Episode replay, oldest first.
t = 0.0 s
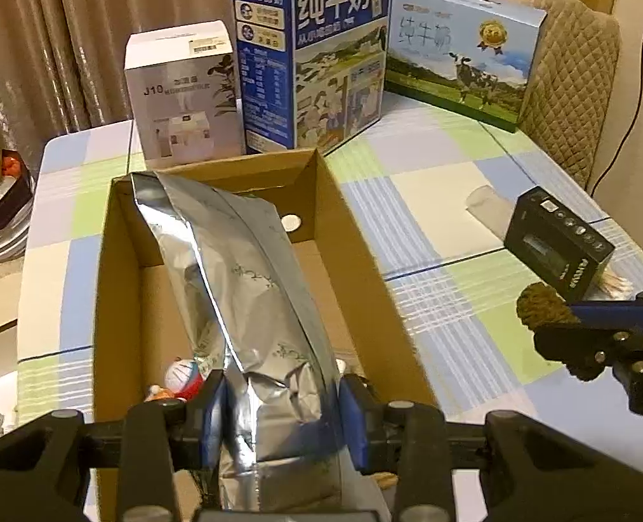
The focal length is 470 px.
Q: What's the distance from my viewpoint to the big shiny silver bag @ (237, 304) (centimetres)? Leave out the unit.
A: 13.7
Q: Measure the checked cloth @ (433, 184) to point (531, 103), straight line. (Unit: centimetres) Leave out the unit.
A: 48.2
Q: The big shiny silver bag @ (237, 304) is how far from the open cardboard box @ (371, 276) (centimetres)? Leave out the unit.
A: 24.5
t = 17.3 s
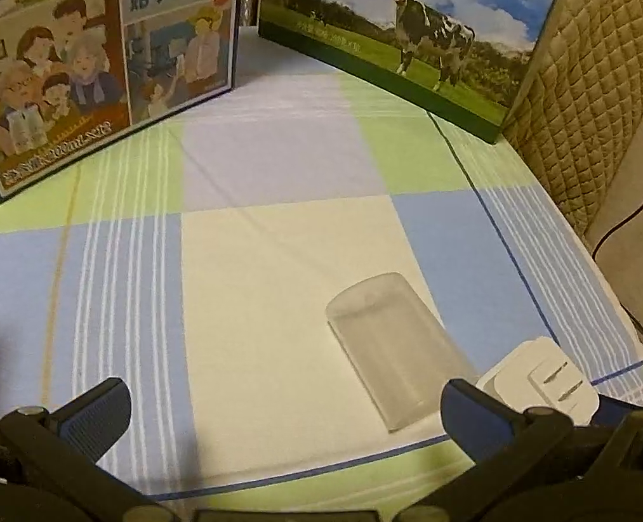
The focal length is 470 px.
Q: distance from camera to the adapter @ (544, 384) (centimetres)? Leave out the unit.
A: 21.9
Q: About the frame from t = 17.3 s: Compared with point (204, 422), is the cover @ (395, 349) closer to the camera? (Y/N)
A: N
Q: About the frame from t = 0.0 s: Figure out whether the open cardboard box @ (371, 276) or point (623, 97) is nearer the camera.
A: open cardboard box @ (371, 276)
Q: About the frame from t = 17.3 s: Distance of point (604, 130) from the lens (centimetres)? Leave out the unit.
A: 66.4
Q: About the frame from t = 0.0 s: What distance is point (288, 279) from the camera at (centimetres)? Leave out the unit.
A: 15.4
